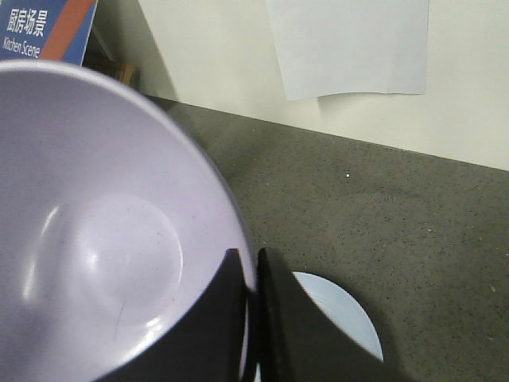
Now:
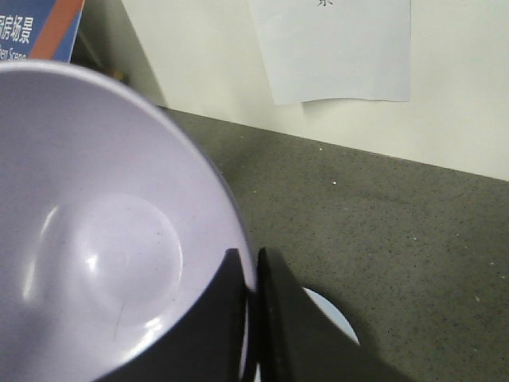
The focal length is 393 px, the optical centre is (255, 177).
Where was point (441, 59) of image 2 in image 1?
[458, 51]
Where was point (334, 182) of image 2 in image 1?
[347, 175]
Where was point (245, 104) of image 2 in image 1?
[257, 98]
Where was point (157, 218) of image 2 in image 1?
moved
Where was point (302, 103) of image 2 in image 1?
[317, 98]
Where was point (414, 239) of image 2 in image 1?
[429, 230]
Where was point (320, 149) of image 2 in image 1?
[333, 142]
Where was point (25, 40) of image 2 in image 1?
[39, 34]
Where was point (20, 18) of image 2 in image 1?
[34, 11]
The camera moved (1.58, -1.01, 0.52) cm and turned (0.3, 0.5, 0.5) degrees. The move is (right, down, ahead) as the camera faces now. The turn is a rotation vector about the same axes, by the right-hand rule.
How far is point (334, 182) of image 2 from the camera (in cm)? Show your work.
Same point in image 1: (347, 175)
Lens distortion: small
Corrected for the turn = (347, 175) rotated by (-0.3, -0.5, -0.5) degrees = (343, 176)
Shift in x = 343 − 334 = 9 px, too small to triangulate
Estimated depth ≈ 63.9 cm
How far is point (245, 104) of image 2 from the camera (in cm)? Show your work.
Same point in image 1: (257, 98)
Lens distortion: small
Corrected for the turn = (257, 98) rotated by (-0.3, -0.5, -0.5) degrees = (253, 100)
Shift in x = 253 − 245 = 8 px, too small to triangulate
Estimated depth ≈ 79.2 cm
